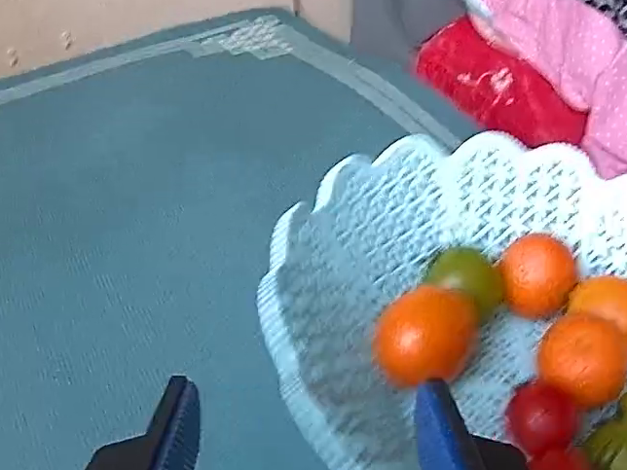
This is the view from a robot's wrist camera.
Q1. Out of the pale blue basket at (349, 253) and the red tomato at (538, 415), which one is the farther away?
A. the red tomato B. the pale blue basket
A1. B.

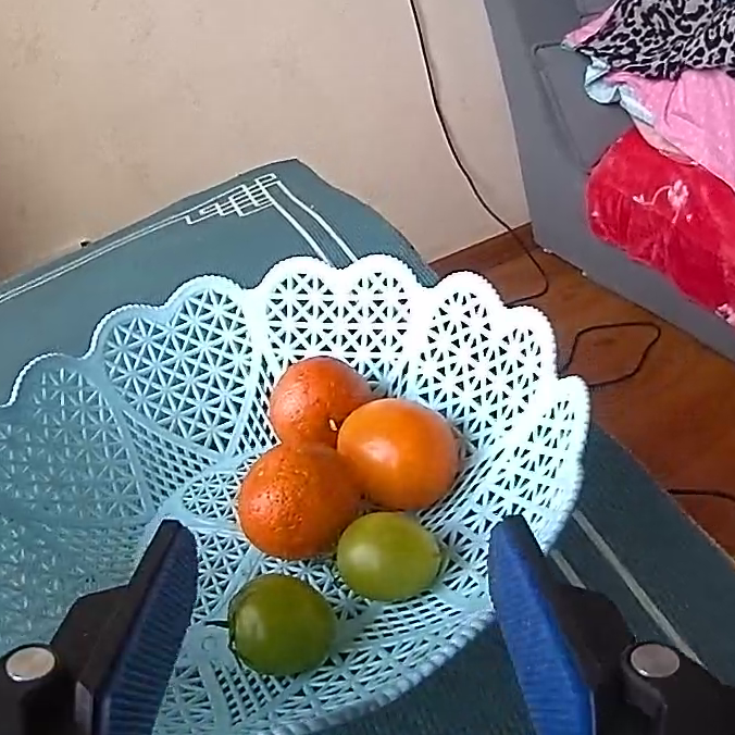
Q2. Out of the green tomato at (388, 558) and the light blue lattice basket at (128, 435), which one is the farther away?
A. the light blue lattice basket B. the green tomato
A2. A.

